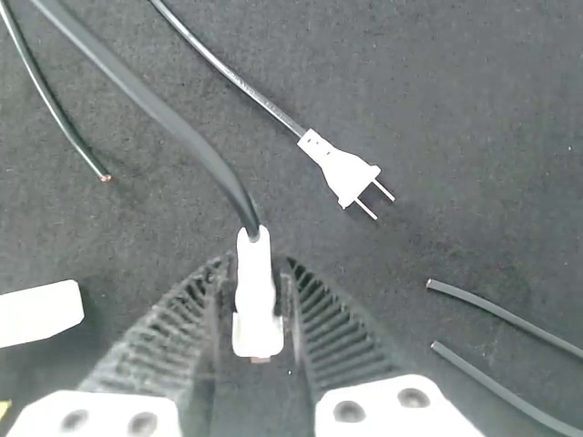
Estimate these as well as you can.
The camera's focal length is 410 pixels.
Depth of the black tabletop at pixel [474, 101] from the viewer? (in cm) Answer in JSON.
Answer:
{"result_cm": 20.4}
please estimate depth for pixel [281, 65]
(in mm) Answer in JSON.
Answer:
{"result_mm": 208}
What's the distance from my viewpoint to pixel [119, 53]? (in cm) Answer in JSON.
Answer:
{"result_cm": 21.1}
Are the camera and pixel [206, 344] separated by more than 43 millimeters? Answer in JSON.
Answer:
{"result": true}
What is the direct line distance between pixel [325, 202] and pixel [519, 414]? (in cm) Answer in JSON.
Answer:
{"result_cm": 13.0}
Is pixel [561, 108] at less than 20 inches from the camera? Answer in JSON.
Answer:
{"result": true}
